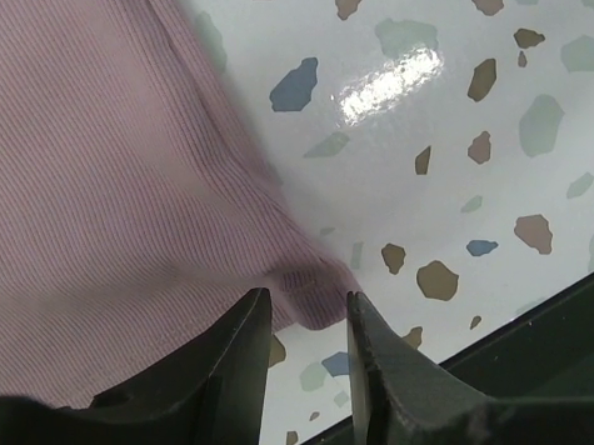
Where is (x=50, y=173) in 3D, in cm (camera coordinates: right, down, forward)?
(-7.6, -1.5, 15.6)

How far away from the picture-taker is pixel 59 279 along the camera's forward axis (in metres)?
0.17

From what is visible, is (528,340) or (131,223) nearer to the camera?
(131,223)

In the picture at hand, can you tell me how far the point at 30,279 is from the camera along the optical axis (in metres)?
0.17

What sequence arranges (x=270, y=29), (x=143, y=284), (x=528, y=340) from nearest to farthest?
(x=270, y=29) → (x=143, y=284) → (x=528, y=340)

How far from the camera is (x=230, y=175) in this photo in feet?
0.51

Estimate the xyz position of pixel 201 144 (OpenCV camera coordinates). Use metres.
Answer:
(-0.029, -0.024, 0.152)

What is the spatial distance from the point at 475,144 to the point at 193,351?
11.7 centimetres

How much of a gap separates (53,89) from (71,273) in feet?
0.19

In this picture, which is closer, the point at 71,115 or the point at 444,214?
the point at 71,115

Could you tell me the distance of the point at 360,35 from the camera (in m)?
0.15

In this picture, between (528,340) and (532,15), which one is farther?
(528,340)

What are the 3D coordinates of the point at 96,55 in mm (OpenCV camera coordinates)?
(-58, -48, 145)

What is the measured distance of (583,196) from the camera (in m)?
0.17

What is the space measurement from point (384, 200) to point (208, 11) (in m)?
0.08

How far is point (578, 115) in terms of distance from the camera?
0.16m

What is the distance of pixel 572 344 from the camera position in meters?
0.19

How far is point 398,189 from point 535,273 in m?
0.07

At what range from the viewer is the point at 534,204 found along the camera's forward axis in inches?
6.78

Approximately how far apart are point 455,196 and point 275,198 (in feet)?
0.21

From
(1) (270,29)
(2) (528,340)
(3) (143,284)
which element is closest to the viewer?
(1) (270,29)

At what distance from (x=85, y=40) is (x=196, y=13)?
0.107ft

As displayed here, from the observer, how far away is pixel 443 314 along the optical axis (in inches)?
7.35
